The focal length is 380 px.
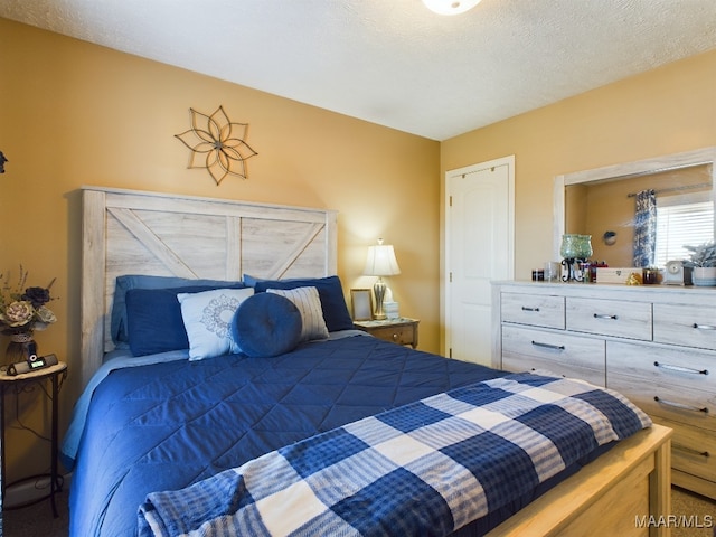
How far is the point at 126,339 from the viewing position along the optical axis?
2123mm

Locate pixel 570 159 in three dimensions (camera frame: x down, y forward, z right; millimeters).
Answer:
(-862, 2965, 1675)

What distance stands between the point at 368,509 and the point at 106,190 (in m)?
2.23

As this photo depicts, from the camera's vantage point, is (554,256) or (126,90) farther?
(554,256)

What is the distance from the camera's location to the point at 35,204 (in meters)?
2.05

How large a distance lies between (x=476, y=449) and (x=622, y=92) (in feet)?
9.52

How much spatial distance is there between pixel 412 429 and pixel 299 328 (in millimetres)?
1157

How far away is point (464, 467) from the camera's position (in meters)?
0.86

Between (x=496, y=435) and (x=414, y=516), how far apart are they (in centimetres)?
39

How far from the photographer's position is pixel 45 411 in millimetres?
2064

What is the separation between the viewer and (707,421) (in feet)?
6.26

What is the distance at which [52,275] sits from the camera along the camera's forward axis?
2.09 m

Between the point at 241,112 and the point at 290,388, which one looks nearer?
the point at 290,388

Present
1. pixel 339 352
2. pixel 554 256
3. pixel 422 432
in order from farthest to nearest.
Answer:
1. pixel 554 256
2. pixel 339 352
3. pixel 422 432

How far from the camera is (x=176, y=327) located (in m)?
2.03

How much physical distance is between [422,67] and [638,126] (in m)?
1.56

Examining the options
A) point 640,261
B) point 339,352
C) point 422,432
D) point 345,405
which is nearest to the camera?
point 422,432

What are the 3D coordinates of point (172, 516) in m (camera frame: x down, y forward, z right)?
(0.45, 0.68, -0.33)

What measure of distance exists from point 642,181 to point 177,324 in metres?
3.13

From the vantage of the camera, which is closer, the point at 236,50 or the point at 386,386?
the point at 386,386

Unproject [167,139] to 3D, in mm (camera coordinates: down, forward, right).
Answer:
(-846, 2457, -1249)

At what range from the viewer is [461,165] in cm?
379

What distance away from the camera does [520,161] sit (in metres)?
3.28
